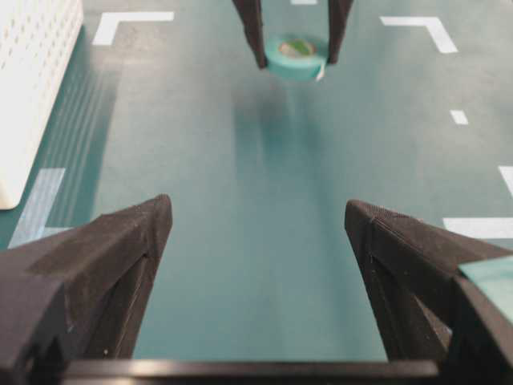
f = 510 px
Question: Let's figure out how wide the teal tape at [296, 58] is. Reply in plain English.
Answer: The teal tape at [296, 58]: about 0.043 metres.

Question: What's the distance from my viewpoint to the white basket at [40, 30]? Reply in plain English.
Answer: 0.378 metres, roughly.

